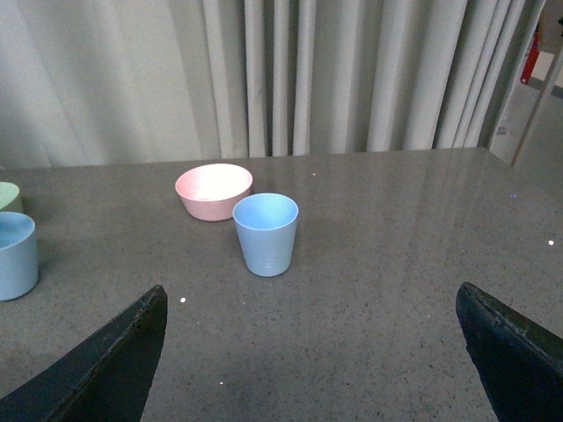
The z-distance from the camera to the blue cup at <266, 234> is 383 mm.
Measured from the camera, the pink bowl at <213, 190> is 596 mm away.
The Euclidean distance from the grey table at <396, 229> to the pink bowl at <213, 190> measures 302 mm.
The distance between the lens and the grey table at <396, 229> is 512 mm.
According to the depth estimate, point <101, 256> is 470 mm from the camera.
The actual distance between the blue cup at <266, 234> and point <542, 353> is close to 321 mm.
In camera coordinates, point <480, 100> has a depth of 680 mm.
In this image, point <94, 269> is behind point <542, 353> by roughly 378 mm.
